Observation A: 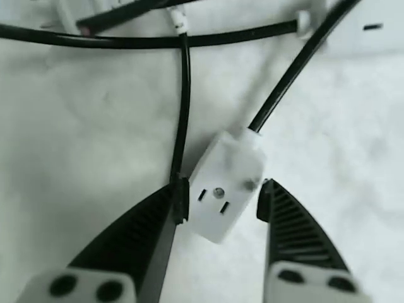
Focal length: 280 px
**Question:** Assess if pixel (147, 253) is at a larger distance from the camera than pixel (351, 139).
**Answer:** No

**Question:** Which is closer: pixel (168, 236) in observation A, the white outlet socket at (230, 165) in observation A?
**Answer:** Pixel (168, 236) in observation A

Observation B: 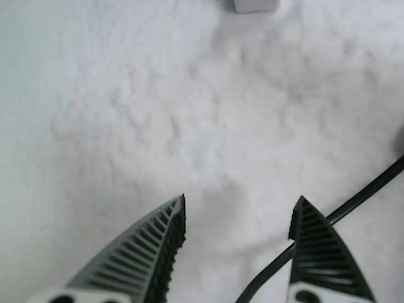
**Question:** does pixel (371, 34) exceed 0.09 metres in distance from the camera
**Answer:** Yes

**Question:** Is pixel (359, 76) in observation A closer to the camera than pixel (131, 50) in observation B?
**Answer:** Yes

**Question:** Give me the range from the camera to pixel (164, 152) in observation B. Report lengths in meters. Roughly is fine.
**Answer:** Approximately 0.18 metres

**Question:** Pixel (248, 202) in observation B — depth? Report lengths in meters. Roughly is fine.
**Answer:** Approximately 0.17 metres

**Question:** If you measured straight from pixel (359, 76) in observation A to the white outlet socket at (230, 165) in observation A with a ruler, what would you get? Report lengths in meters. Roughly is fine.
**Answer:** Approximately 0.07 metres

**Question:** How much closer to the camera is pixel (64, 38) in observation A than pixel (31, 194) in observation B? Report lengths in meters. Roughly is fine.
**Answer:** 0.07 metres

